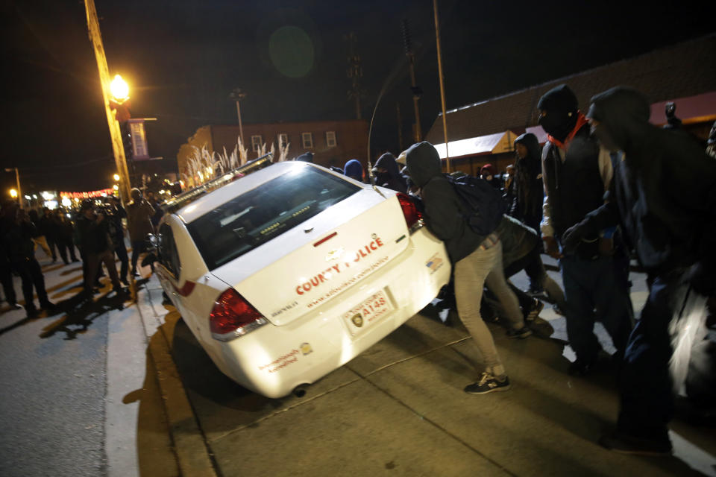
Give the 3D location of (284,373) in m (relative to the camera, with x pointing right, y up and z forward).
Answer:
(-0.48, -0.88, 2.89)

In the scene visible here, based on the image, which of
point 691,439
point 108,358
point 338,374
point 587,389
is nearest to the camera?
point 691,439

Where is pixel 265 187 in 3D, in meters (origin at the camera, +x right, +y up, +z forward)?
(-0.82, 0.45, 3.92)

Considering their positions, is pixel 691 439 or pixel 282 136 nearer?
pixel 691 439

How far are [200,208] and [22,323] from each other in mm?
5564

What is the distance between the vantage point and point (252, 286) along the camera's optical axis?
280cm

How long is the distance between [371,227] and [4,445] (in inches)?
128

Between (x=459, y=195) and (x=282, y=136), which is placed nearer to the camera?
(x=459, y=195)

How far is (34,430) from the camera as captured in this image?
3.55m

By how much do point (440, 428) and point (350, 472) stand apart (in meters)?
0.64

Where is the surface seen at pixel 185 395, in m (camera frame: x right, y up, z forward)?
(-1.49, -1.35, 3.80)

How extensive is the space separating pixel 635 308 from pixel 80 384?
5526 mm

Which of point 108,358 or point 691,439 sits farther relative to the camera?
point 108,358

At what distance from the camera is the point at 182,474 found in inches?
107

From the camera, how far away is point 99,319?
682cm

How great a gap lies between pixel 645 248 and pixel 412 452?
1679mm

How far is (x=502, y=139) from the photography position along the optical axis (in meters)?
22.4

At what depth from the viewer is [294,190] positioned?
3.85 meters

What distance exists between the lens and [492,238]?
3094 mm

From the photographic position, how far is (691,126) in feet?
53.2

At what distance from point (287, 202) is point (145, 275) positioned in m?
8.04

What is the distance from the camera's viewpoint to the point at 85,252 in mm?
8055

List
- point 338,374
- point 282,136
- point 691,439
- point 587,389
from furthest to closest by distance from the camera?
1. point 282,136
2. point 338,374
3. point 587,389
4. point 691,439
